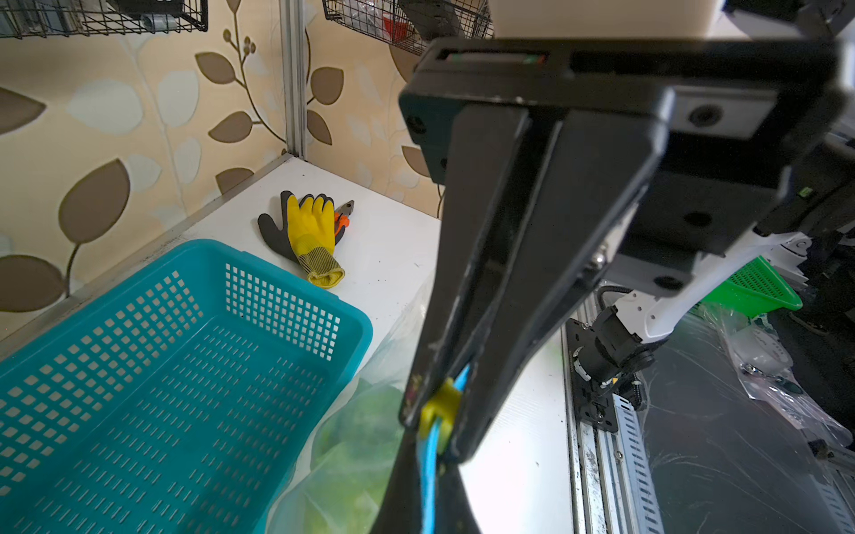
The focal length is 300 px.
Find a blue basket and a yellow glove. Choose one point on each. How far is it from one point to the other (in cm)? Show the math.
Blue basket: pixel (164, 403), depth: about 34.5 cm
Yellow glove: pixel (310, 214), depth: about 57.2 cm
Gap in the image plane: about 25.5 cm
Depth gap = 57.2 - 34.5 = 22.7 cm
Straight-line distance = sqrt(gap in the image plane^2 + depth gap^2) = sqrt(25.5^2 + 22.7^2) = 34.1 cm
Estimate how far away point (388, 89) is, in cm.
65.8
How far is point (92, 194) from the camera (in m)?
0.393
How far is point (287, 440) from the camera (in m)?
0.353
